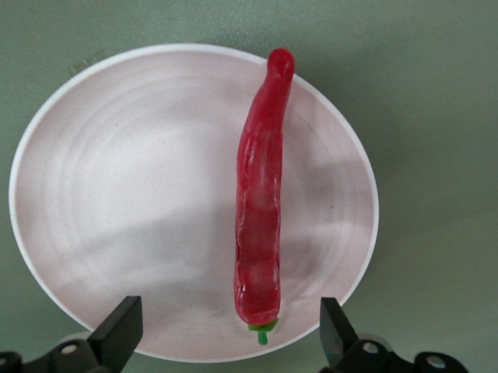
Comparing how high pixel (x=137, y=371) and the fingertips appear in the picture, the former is lower.
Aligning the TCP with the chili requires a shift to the right.
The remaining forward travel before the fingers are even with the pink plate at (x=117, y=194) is 2.0 cm.
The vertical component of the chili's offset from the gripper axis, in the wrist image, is 6.1 cm up.
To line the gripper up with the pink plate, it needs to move 6.9 cm left.
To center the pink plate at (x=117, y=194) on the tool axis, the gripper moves 6.9 cm left and 5.8 cm up.
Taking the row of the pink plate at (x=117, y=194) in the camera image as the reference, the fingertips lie below it.
